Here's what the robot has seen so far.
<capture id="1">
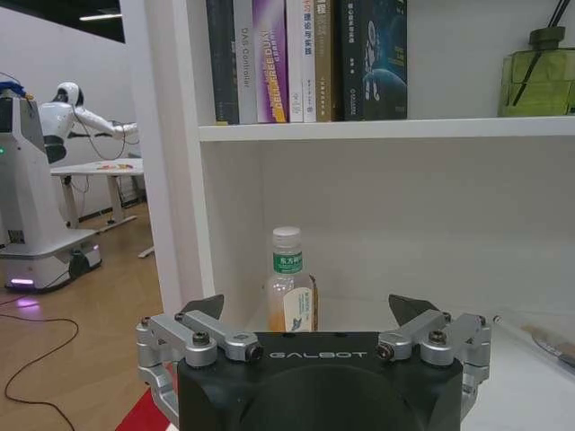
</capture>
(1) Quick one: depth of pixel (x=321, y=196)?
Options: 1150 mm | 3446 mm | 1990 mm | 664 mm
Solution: 664 mm
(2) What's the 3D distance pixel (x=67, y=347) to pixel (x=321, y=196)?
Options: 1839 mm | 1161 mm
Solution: 1839 mm
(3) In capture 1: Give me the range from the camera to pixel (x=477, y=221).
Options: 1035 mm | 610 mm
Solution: 610 mm
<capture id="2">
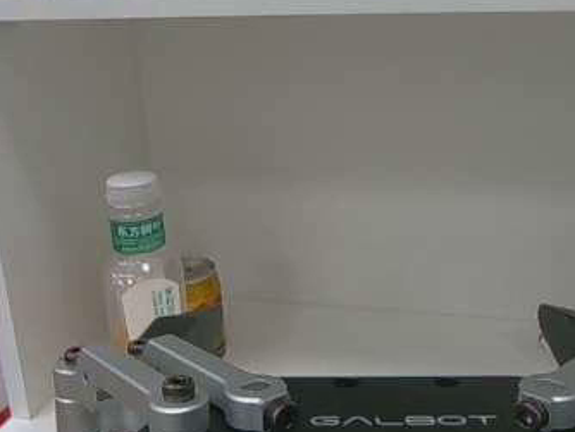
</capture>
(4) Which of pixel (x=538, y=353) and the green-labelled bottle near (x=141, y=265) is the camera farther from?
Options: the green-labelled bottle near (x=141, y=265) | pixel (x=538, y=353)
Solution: pixel (x=538, y=353)
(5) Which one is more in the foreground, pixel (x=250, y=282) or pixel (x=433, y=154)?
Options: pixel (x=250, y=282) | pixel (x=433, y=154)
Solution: pixel (x=433, y=154)
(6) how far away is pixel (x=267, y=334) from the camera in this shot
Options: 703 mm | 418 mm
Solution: 703 mm
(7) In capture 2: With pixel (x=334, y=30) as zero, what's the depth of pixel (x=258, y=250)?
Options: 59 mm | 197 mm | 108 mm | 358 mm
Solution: 108 mm
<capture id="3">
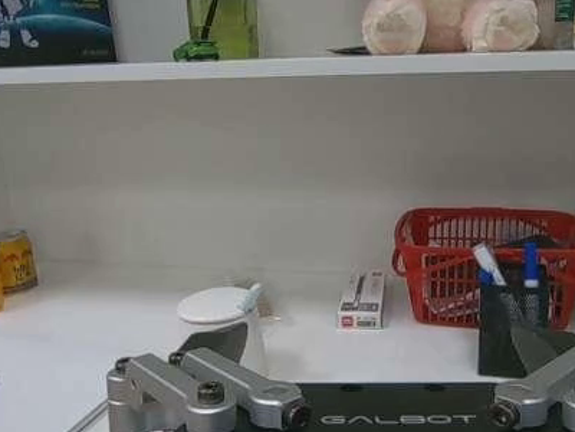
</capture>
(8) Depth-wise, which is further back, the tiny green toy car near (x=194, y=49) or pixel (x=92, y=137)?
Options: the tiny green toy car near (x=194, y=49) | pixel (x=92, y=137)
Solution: pixel (x=92, y=137)
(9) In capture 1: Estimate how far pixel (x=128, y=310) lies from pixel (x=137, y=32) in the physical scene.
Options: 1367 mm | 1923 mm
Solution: 1923 mm
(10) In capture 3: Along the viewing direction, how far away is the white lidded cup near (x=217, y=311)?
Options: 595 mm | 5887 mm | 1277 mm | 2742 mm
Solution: 595 mm
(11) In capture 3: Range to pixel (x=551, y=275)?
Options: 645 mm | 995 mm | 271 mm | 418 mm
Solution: 645 mm
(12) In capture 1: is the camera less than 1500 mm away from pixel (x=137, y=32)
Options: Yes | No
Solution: Yes
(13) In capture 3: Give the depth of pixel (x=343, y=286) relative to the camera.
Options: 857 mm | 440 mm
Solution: 857 mm
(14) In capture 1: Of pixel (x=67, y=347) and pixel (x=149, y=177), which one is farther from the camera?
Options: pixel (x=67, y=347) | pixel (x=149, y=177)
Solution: pixel (x=67, y=347)
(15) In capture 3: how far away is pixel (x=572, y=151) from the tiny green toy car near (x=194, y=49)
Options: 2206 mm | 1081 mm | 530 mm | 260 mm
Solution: 530 mm
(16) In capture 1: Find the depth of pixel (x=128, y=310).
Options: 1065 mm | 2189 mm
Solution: 2189 mm
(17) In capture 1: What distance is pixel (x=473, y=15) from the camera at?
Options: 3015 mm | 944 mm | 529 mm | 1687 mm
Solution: 529 mm
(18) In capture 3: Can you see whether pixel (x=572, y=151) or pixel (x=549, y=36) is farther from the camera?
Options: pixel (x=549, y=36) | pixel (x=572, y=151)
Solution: pixel (x=572, y=151)
